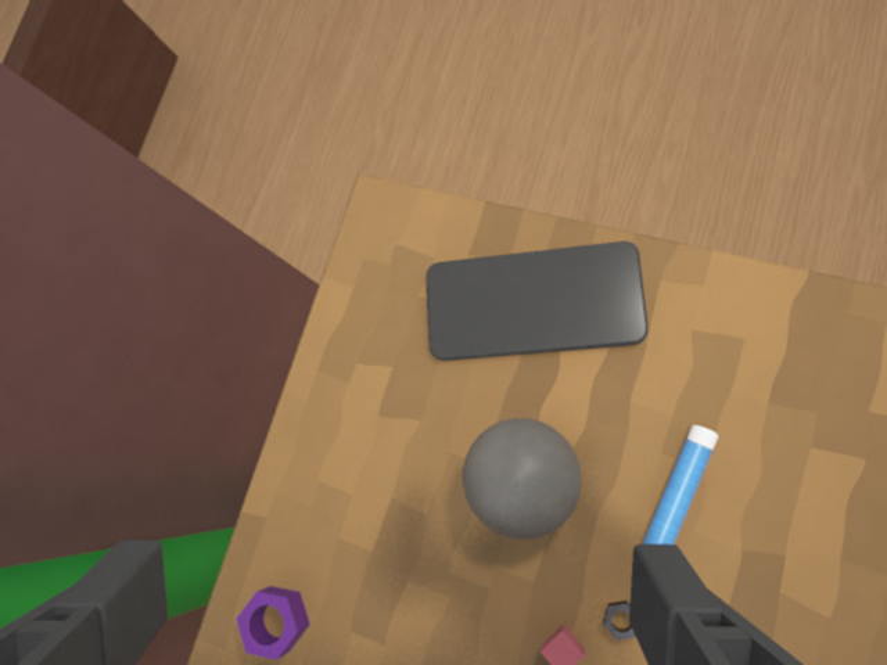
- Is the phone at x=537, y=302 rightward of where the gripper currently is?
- yep
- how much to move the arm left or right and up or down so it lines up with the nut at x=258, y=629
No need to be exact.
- Adjust 120 mm to the left and 205 mm down.
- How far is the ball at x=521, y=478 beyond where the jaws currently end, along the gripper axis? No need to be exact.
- Close to 223 mm.
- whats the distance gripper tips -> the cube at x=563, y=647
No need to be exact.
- The gap is 306 mm.
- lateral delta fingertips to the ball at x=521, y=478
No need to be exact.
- Something like 49 mm to the right.
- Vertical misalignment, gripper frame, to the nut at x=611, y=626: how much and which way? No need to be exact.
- It's 175 mm down.
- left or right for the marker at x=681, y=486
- Confirmed: right.
